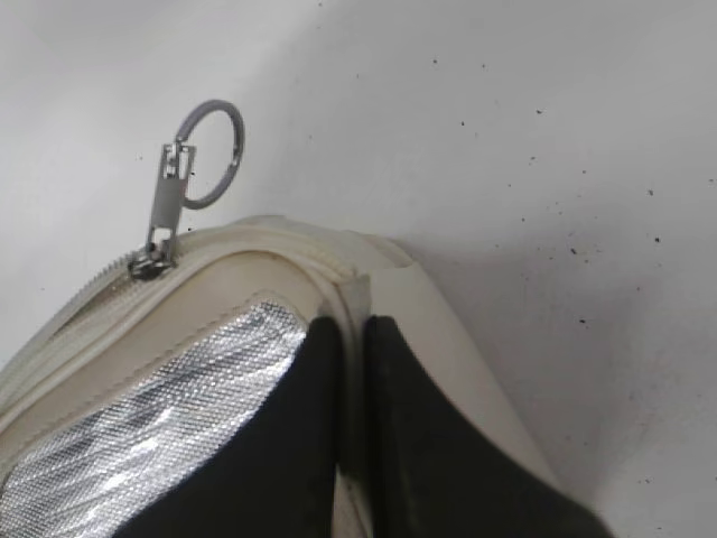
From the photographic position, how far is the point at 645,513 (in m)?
0.194

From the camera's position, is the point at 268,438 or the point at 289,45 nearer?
the point at 268,438

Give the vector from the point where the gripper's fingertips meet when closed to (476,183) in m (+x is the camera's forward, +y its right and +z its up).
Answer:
(0.095, 0.047, 0.051)

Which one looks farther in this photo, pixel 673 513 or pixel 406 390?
pixel 673 513

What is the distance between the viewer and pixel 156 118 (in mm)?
272

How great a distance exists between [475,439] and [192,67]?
9.51 inches

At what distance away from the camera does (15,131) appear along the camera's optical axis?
0.297m

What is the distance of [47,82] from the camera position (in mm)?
290

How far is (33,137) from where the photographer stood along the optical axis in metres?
0.294

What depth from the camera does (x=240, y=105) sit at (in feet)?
0.846

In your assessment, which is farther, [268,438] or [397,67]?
[397,67]

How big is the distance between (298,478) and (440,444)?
2.0 centimetres

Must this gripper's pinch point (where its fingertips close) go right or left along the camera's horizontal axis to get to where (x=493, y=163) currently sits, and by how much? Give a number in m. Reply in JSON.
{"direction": "right", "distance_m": 0.053}

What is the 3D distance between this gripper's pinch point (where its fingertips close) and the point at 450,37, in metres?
0.160

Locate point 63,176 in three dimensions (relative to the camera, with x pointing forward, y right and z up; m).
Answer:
(0.289, -0.155, 0.038)

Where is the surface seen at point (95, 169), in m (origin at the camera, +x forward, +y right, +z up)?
(0.283, -0.136, 0.040)

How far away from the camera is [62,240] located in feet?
0.955

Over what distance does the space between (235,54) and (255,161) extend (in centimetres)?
5.1

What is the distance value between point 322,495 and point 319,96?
20.7 centimetres

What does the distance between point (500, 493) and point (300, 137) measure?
20.8 cm

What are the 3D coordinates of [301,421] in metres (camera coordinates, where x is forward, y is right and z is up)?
(0.079, -0.008, -0.025)

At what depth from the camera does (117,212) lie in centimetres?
28.1

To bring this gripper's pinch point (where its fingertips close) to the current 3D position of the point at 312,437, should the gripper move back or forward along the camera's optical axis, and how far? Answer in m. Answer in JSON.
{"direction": "back", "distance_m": 0.046}

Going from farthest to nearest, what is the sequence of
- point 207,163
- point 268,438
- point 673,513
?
point 207,163, point 673,513, point 268,438

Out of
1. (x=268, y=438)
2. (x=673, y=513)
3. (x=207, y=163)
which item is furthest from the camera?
(x=207, y=163)

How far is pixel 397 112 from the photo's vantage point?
23.6 centimetres

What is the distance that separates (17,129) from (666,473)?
0.339 metres
